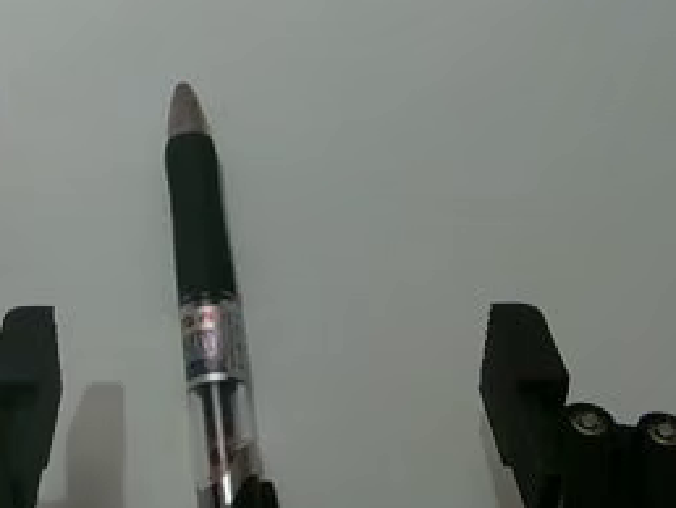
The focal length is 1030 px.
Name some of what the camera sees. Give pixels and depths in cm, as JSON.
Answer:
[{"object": "pen", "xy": [203, 252], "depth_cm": 21.4}]

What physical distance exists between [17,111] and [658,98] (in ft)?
0.51

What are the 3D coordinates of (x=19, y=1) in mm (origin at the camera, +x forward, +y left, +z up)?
(253, 82, 65)

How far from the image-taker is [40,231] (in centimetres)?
22.3

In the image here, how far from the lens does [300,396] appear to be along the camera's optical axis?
21.3 centimetres

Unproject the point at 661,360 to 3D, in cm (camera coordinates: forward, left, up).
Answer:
(22.5, -6.5, -2.1)

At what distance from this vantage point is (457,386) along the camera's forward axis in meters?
0.22

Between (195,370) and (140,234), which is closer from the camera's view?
(195,370)

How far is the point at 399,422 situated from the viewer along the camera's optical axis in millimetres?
213

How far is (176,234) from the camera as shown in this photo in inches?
8.58

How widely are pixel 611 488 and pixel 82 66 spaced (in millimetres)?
156

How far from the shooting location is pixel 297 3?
26.0 centimetres

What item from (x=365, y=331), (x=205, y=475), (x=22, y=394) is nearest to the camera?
(x=22, y=394)

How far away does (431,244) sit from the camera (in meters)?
0.23

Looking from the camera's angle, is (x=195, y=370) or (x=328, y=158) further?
(x=328, y=158)

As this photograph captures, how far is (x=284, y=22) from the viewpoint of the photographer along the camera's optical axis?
0.842 feet

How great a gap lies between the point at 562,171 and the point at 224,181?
7.8 centimetres

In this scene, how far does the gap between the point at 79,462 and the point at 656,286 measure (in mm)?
126
